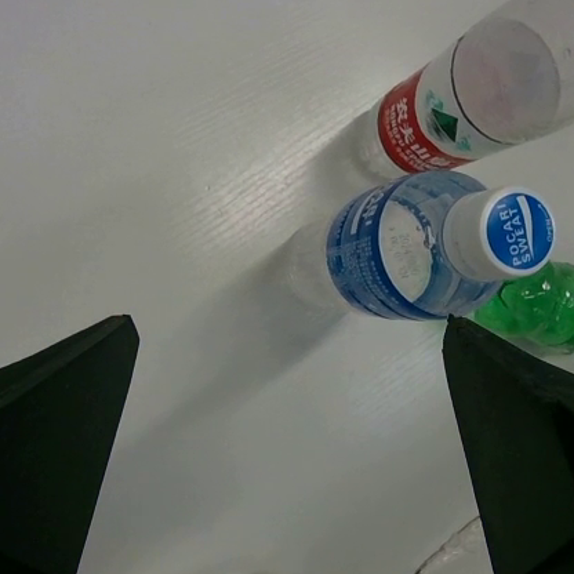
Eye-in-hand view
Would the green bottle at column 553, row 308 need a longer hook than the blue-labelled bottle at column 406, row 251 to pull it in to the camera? yes
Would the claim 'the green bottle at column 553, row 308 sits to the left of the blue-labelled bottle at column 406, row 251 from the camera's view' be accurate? no
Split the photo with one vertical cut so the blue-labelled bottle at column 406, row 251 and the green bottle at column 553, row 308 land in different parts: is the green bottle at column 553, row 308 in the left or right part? right
